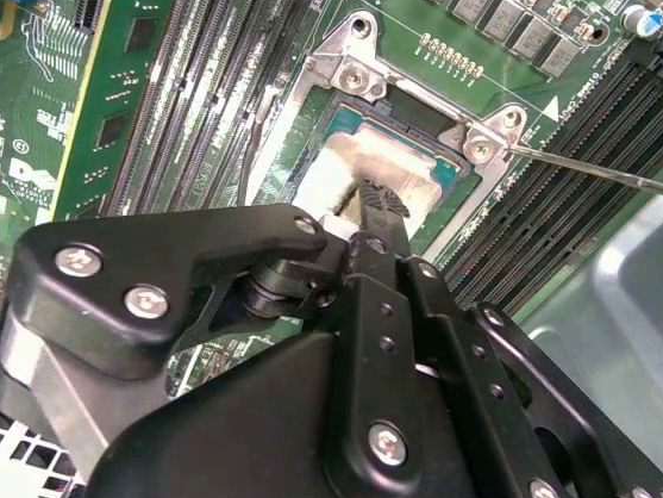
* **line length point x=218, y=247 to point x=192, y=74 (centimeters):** 7.7
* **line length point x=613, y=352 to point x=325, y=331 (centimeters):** 11.5
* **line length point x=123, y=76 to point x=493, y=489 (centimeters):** 12.7
